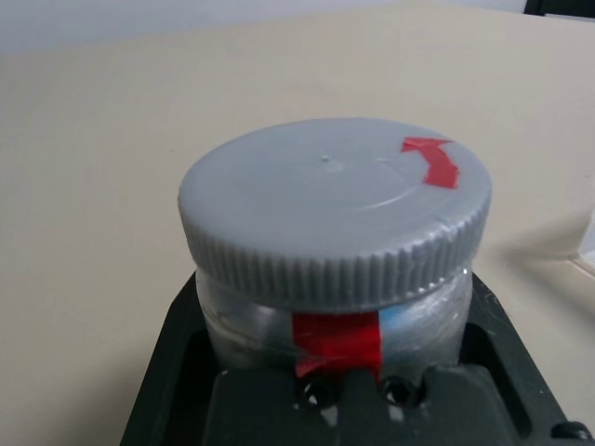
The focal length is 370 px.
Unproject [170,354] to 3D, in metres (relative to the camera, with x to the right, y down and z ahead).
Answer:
(-0.026, 0.027, 0.075)

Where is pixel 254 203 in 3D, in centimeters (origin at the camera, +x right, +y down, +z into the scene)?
(-0.8, -0.4, 6.8)

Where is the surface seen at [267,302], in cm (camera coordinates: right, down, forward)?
(-0.5, 1.4, 6.4)

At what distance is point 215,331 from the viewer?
0.076 m

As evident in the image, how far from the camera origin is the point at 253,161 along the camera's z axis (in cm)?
8.0

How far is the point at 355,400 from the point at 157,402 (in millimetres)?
36

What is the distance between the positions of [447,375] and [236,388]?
0.036 meters

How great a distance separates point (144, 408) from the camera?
66 mm

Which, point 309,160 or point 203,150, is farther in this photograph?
point 203,150

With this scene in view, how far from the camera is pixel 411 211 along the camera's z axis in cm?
6.4

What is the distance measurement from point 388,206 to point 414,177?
1.1 centimetres

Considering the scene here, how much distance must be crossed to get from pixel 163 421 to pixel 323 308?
3.5cm

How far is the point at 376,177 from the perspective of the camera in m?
0.073

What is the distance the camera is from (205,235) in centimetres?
6.5

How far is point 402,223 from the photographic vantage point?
6.2cm

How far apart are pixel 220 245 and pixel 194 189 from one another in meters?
0.016

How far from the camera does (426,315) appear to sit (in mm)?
69

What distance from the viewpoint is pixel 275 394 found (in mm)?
60

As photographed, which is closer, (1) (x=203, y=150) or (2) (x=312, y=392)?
(2) (x=312, y=392)

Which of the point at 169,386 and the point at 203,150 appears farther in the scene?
the point at 203,150

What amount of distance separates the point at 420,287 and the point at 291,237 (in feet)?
0.080
